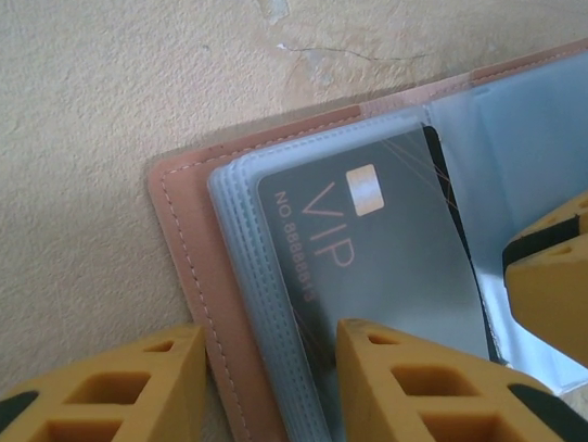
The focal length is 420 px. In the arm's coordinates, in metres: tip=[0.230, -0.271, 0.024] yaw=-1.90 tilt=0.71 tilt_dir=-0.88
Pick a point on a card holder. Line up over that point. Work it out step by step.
Card holder: pixel (187, 253)
Going straight down, the gripper lands at: (267, 339)
Error right in the image ≈ -0.017 m
Error up in the image ≈ 0.019 m
Image right, in the arm's axes = (cos(yaw), sin(yaw)) = (cos(-1.90), sin(-1.90)) = (-0.323, -0.946)
Image up, in the arm's axes = (-sin(yaw), cos(yaw)) = (0.946, -0.323)
Move = error right * image right + error up * image up = -0.017 * (-0.323, -0.946) + 0.019 * (0.946, -0.323) = (0.023, 0.010) m
New position = tip + move = (0.230, -0.271) + (0.023, 0.010) = (0.253, -0.261) m
Distance to move = sqrt(0.023^2 + 0.010^2) = 0.025 m
Already lined up (within 0.02 m)? 0.025 >= 0.02, so no
